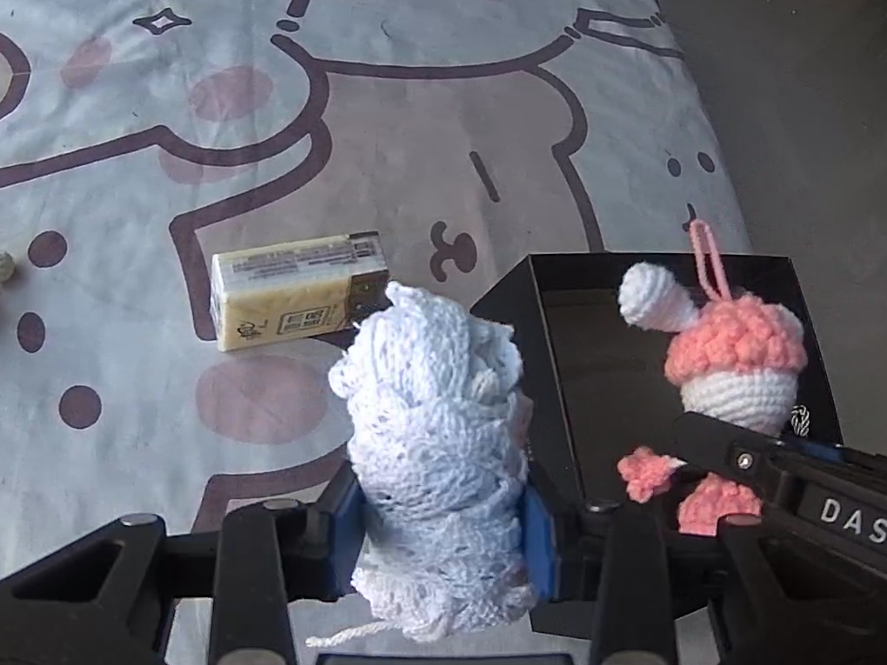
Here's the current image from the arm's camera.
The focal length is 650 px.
Of the black box at [596, 384] and the tan tissue pack, which is a longer way from the camera? black box
What is the distance between the camera and the cartoon-print cloth? In cm, please. Leave out the unit. 33
What is the real-world size of the tan tissue pack at its longest? In cm, please. Leave out the unit. 8
